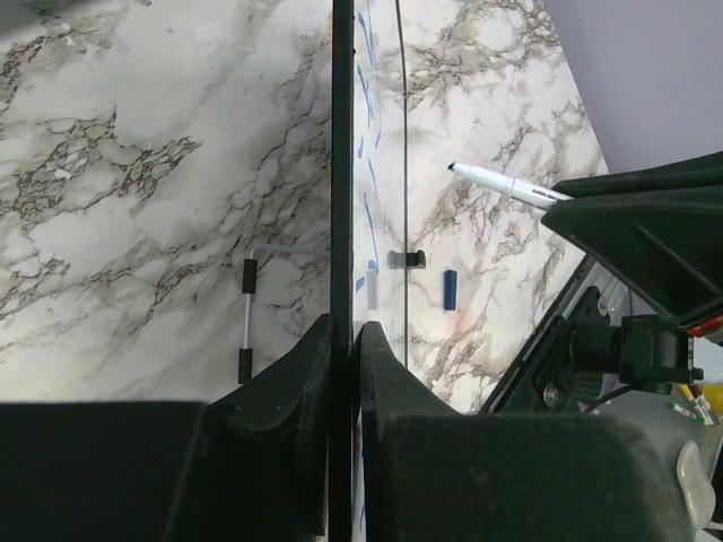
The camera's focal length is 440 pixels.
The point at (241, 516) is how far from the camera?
About 52 mm
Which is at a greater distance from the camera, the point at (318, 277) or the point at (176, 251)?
The point at (318, 277)
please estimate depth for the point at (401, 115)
About 439 mm
